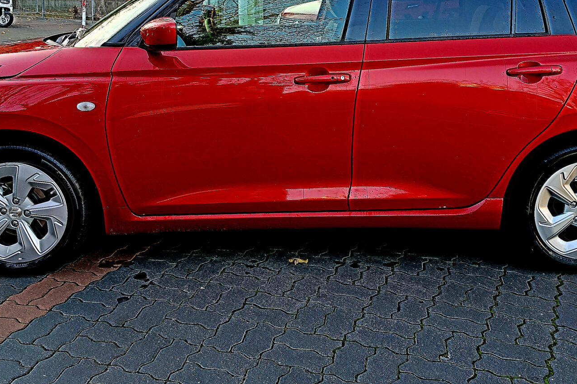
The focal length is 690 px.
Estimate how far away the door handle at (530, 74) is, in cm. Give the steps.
Edge pixels: (506, 71), (562, 71)
True size: about 23.6 cm
Size in pixels = 562 - 506 = 56 px
Depth = focal length * true size / size in pixels = 690 * 23.6 / 56 = 290.8 cm
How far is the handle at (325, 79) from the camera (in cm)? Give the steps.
Edge pixels: (293, 80), (351, 77)
True size: about 23.8 cm
Size in pixels = sqrt((351 - 293)^2 + (80 - 77)^2) = 58 px
Depth = focal length * true size / size in pixels = 690 * 23.8 / 58 = 283.1 cm
